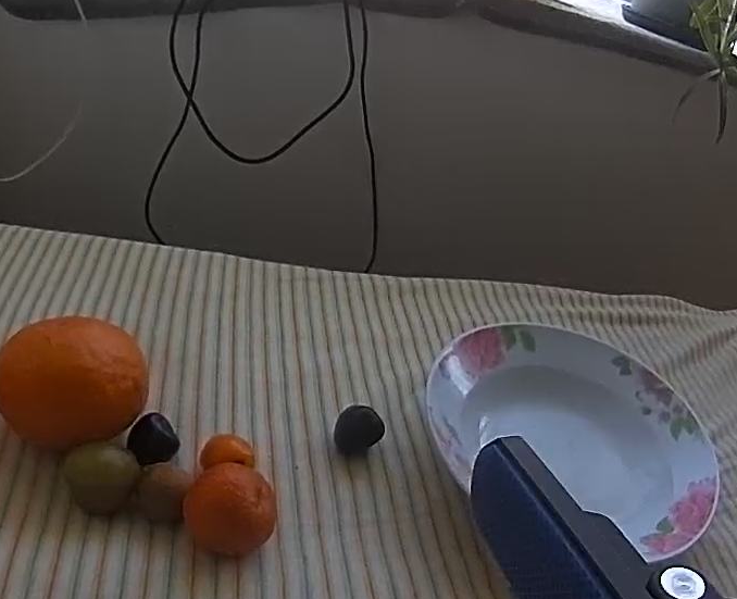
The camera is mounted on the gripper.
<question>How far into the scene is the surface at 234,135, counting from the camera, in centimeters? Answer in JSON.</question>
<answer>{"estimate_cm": 60.3}</answer>
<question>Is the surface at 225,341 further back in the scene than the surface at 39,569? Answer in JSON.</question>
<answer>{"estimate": true}</answer>
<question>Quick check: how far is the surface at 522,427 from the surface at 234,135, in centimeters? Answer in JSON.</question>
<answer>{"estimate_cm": 38.6}</answer>
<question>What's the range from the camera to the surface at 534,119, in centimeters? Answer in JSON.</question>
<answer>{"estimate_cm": 64.4}</answer>
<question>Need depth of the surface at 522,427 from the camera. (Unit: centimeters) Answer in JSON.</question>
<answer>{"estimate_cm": 37.5}</answer>
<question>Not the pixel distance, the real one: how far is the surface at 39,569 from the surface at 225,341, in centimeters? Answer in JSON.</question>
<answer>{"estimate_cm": 18.0}</answer>
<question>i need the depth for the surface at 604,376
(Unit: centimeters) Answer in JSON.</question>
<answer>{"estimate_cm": 40.2}</answer>
